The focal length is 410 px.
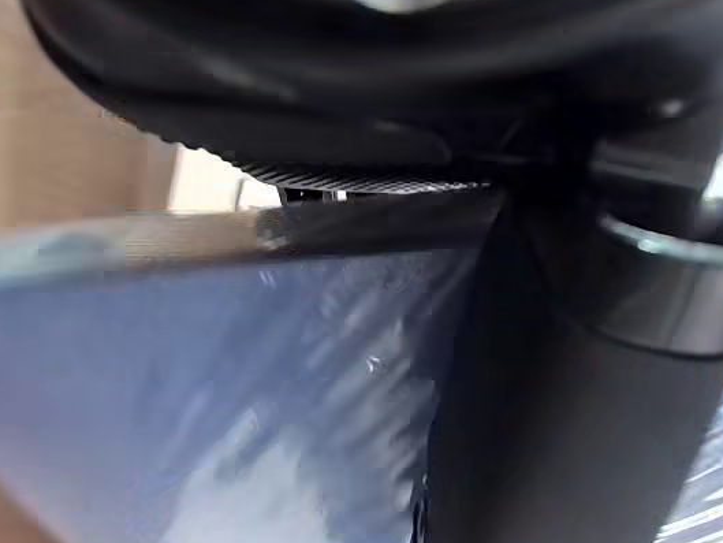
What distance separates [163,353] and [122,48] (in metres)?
0.06

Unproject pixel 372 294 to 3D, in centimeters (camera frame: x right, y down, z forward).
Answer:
(0.2, 0.4, 7.7)

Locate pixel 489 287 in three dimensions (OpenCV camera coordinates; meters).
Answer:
(0.019, 0.002, 0.058)

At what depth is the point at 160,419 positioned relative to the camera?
0.10 m

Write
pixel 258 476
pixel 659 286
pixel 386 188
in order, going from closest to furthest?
1. pixel 659 286
2. pixel 386 188
3. pixel 258 476

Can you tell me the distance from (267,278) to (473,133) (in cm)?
4.7

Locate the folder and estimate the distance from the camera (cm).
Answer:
(224, 393), 8.9 cm

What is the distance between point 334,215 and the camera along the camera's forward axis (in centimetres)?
8.6

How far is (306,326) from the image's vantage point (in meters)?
0.08

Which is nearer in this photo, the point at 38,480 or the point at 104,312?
the point at 104,312

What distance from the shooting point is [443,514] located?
2.52 inches

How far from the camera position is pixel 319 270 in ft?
0.25

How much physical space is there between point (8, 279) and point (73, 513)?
0.231ft

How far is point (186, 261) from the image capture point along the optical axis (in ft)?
0.26

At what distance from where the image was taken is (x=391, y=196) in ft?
0.28

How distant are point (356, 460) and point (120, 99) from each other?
81 millimetres

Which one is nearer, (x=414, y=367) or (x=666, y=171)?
(x=666, y=171)

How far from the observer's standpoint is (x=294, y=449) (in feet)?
0.31
